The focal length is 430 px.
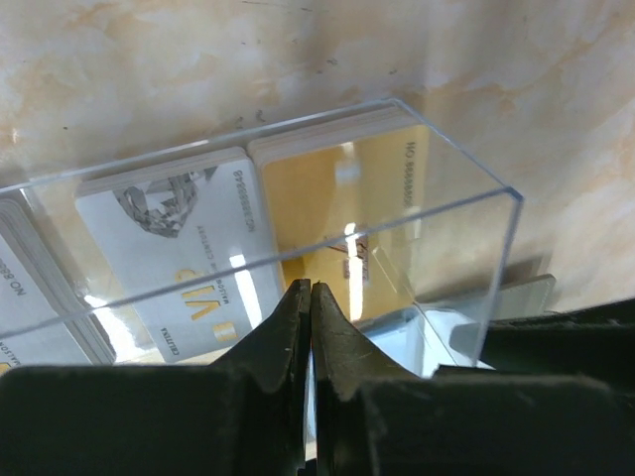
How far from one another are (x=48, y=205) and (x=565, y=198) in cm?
22.0

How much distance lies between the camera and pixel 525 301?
23.4 cm

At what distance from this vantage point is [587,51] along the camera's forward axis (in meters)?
0.160

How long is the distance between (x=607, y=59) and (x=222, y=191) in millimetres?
154

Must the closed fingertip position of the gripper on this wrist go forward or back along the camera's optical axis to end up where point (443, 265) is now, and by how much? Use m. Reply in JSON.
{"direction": "forward", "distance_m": 0.065}

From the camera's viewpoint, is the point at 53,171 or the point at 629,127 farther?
the point at 629,127

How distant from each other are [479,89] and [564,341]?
90 millimetres

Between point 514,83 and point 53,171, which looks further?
point 514,83

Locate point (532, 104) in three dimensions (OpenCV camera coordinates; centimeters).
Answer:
(8.4, -5.2, 16.8)

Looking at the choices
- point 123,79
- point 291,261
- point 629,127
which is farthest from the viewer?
point 629,127

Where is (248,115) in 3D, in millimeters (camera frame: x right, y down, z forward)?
(-22, -39, 136)

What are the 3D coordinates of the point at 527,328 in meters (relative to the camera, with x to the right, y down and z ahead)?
(0.068, 0.029, 0.140)

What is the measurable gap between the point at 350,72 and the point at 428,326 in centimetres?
14.7

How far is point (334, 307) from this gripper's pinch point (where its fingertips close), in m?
0.035

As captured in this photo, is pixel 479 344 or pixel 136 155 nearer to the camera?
pixel 136 155

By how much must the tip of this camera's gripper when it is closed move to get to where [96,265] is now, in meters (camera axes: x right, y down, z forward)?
(-0.077, -0.009, 0.004)

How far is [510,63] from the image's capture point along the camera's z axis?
153 millimetres

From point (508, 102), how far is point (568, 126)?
3.7 cm

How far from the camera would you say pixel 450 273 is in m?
0.220

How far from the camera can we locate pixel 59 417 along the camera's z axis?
0.030m

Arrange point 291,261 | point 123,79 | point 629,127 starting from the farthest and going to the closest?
point 629,127 → point 291,261 → point 123,79

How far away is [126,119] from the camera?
0.125 m

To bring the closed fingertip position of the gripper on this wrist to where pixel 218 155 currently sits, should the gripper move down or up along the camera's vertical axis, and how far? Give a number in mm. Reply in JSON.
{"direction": "up", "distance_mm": 45}

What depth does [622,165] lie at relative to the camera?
20.7cm

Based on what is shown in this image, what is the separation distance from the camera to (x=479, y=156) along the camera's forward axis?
0.578ft

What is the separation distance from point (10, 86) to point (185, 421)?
4.73 inches

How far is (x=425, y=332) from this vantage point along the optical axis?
235mm
